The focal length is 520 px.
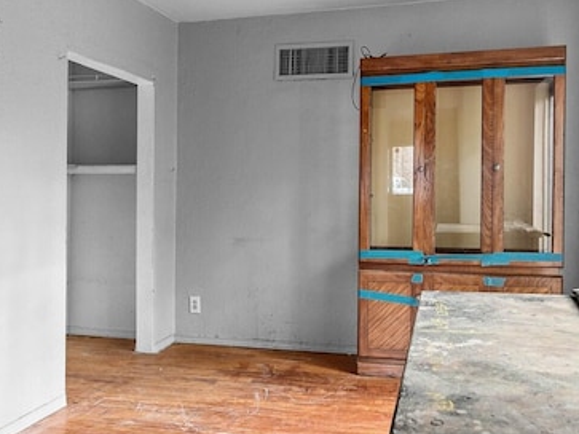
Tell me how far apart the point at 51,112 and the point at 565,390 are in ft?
9.07

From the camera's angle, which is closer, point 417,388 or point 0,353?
point 417,388

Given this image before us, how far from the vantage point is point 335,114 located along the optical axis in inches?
149

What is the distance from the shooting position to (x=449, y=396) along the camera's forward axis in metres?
1.02

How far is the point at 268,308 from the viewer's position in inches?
159

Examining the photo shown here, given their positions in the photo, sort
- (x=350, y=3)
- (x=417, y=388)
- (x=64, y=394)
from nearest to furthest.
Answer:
(x=417, y=388) < (x=64, y=394) < (x=350, y=3)

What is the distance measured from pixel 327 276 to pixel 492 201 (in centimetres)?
133

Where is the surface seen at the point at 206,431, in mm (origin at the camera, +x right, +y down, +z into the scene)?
(-402, 1054, 2669)

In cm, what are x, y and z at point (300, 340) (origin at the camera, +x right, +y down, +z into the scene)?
(9, 92, 397)

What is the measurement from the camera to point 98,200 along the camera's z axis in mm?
4458

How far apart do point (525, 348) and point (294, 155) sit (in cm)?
275

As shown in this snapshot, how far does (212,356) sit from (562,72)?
2.99 meters

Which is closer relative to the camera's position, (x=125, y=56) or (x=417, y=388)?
(x=417, y=388)

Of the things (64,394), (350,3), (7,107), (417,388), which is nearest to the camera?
(417,388)

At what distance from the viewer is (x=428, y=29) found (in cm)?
356

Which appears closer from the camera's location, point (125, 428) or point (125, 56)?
point (125, 428)

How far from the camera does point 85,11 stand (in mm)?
3128

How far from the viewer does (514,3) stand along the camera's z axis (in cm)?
338

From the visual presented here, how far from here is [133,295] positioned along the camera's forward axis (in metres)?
4.38

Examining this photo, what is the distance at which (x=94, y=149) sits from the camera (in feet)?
14.7

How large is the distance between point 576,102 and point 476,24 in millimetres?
849

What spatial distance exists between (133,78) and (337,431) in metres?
2.65

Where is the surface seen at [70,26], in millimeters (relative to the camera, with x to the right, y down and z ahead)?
(-1231, -1085, 3012)
